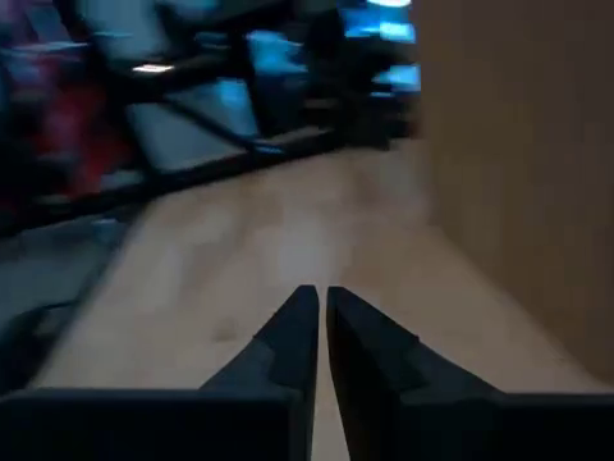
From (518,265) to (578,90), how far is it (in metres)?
0.146

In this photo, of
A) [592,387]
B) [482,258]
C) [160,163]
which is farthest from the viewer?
[160,163]

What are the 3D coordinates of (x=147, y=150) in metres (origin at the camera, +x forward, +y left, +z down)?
(0.746, 0.293, -0.147)

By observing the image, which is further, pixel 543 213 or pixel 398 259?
pixel 398 259

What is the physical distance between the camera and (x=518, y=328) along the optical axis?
0.319m

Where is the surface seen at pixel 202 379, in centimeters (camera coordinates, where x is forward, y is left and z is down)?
(33.9, 8.7, 12.4)

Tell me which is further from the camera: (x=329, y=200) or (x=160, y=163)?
(x=160, y=163)

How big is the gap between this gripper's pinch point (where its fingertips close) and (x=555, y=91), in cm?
19.3

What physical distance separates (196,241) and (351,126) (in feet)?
0.845

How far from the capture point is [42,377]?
1.262ft

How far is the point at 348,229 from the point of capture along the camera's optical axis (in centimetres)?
50.6

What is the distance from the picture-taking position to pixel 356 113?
512mm

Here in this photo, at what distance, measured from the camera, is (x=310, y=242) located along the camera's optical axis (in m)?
0.502

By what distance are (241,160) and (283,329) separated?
73.2cm

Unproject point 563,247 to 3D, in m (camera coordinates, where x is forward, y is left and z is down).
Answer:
(0.259, -0.154, 0.010)

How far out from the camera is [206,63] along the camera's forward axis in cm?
101.2

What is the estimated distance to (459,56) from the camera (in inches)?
11.99

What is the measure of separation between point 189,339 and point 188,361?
0.030 m

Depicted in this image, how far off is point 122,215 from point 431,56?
0.589 metres

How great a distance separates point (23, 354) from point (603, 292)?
1.552 feet

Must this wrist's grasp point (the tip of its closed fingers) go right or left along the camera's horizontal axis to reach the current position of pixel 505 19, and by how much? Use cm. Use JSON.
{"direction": "right", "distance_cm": 11.0}

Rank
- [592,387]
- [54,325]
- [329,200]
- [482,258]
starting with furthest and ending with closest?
1. [329,200]
2. [54,325]
3. [482,258]
4. [592,387]

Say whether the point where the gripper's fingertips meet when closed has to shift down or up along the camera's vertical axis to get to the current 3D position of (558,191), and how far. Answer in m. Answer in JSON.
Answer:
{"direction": "up", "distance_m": 0.041}

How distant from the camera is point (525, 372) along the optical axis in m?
0.285

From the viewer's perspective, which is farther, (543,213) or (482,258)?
(482,258)

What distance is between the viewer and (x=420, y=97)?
15.58 inches

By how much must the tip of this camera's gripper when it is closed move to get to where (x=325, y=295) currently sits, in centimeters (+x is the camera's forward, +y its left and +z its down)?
(27.7, -1.3, 4.1)
